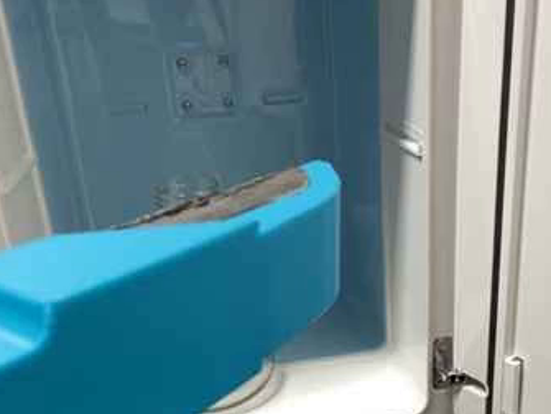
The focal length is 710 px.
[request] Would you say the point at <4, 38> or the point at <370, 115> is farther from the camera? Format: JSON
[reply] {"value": "point at <370, 115>"}
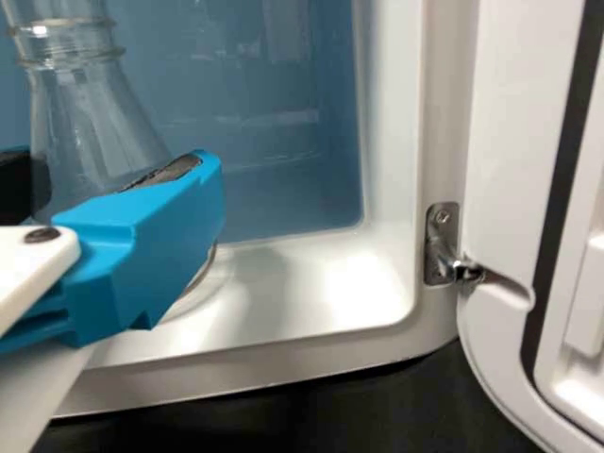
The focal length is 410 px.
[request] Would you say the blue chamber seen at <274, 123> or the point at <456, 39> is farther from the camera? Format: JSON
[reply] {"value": "blue chamber seen at <274, 123>"}
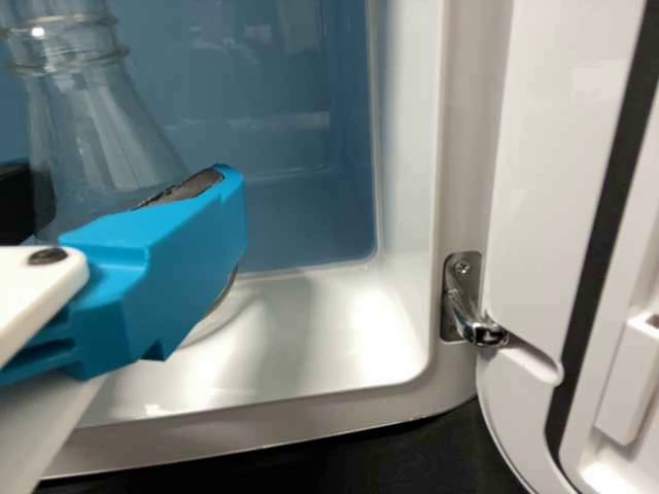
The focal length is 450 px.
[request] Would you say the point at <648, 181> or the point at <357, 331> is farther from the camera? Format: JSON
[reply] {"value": "point at <357, 331>"}
